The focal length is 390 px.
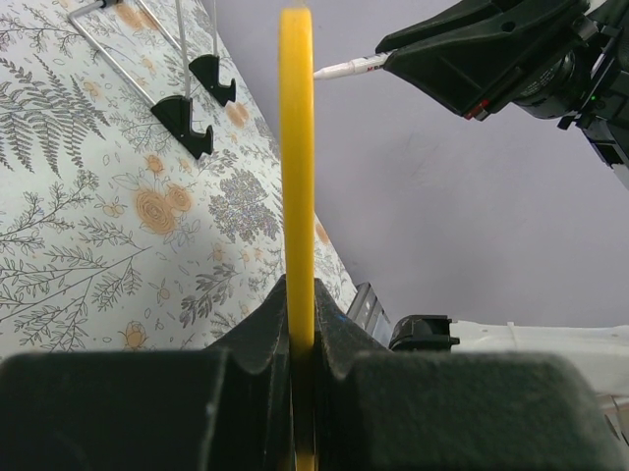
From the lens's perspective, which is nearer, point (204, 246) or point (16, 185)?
point (16, 185)

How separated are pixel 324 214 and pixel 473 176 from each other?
10.45 inches

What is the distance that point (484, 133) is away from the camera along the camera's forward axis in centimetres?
61.6

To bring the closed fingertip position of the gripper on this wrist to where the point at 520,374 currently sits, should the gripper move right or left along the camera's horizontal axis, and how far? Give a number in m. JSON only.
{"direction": "right", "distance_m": 0.020}

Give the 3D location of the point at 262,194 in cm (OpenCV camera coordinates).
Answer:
(-6.1, -6.2, 53.9)

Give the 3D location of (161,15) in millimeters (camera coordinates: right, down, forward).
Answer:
(-193, -299, 508)

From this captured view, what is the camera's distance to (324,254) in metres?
0.638

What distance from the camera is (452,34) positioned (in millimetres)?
254

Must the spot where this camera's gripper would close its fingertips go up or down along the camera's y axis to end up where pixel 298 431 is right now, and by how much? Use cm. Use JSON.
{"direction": "down", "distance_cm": 3.0}

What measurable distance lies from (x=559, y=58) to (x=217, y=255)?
0.325m

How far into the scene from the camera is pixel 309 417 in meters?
0.095

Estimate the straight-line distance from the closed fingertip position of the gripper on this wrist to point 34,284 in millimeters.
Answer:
176

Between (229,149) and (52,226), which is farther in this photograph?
(229,149)

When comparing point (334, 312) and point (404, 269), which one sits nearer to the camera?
point (334, 312)

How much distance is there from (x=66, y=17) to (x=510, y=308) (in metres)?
0.747

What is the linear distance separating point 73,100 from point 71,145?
0.049 meters

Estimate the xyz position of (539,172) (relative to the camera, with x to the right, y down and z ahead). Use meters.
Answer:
(0.370, -0.107, 0.608)

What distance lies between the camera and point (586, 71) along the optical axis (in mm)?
321

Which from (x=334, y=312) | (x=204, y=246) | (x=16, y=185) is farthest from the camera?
(x=204, y=246)

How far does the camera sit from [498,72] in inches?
10.64

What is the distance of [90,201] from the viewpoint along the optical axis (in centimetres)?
28.5

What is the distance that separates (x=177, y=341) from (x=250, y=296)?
0.118m

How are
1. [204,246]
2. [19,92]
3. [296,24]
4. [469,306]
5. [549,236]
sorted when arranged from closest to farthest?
[296,24] → [19,92] → [204,246] → [549,236] → [469,306]

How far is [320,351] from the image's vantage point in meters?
0.086

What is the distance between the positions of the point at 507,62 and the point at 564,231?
466mm

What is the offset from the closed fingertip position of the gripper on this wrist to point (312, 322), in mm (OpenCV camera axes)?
(3, 1, -63)

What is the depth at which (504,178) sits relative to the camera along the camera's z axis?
0.625 metres
